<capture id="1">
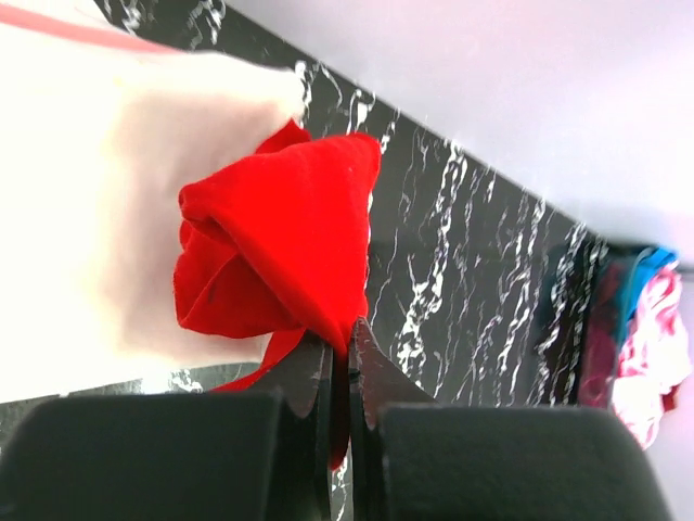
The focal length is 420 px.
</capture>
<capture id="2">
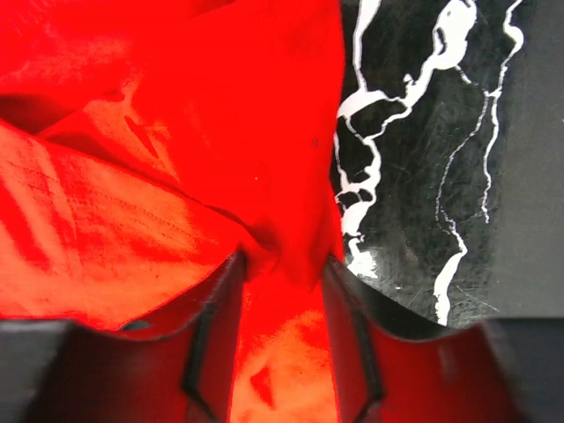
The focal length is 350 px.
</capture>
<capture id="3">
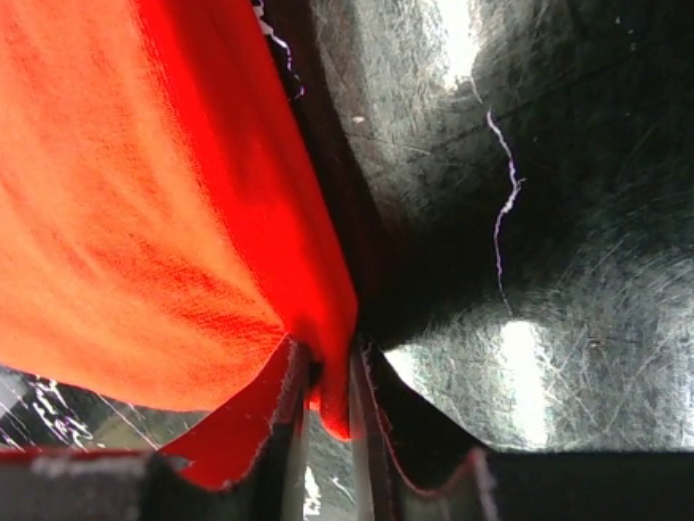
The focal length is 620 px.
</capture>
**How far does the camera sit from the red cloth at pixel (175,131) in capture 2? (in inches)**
4.9 inches

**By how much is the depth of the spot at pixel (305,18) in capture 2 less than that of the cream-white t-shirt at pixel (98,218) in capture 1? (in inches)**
5.6 inches

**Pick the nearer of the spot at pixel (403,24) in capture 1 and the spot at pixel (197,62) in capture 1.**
The spot at pixel (197,62) in capture 1

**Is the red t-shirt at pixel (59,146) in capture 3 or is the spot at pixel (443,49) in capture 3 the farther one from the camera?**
The red t-shirt at pixel (59,146) in capture 3

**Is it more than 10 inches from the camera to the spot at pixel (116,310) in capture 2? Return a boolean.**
False

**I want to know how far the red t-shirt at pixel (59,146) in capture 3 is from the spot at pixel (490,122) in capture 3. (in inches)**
3.7 inches

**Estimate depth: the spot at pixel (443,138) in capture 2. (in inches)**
4.8 inches

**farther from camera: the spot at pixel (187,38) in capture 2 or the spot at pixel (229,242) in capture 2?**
The spot at pixel (229,242) in capture 2

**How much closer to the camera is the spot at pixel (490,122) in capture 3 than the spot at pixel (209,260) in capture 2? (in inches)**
2.0 inches

